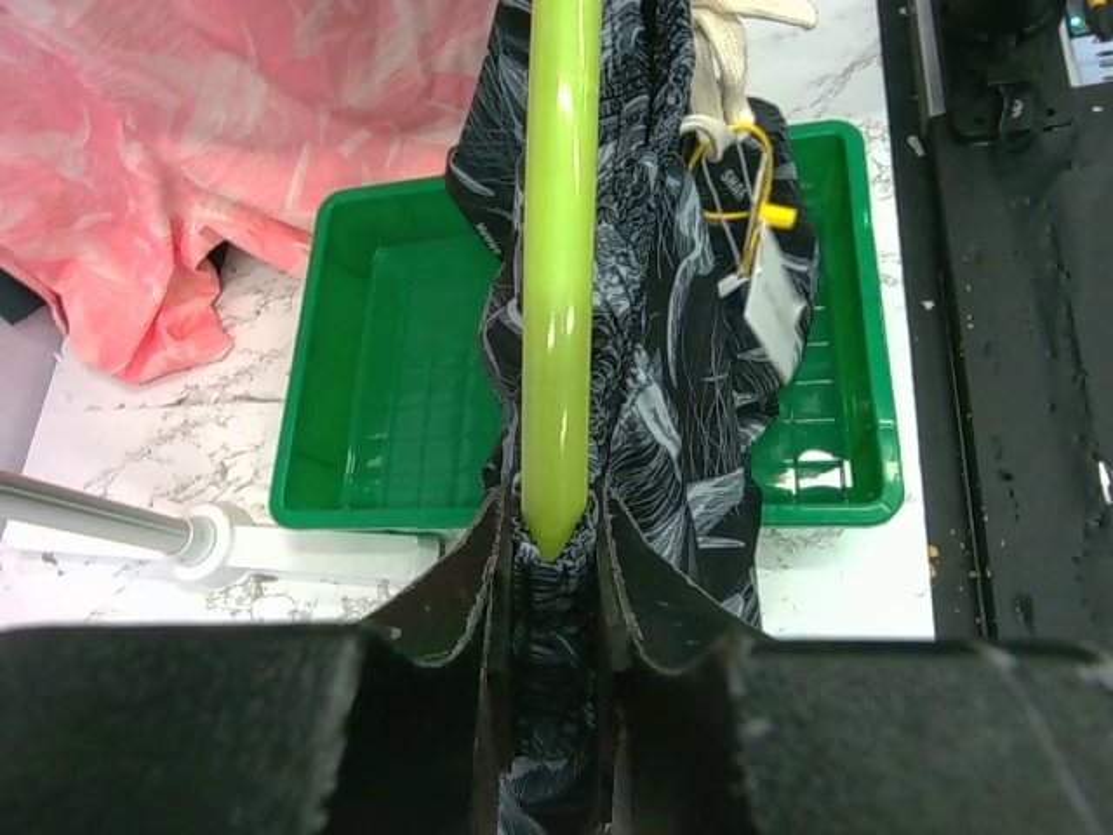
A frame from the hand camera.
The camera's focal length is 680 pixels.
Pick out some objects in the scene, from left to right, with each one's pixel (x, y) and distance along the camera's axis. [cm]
- white metal stand: [213, 545]; 47.4 cm
- green plastic basket: [392, 420]; 49.8 cm
- yellow-green plastic hanger: [566, 35]; 10.2 cm

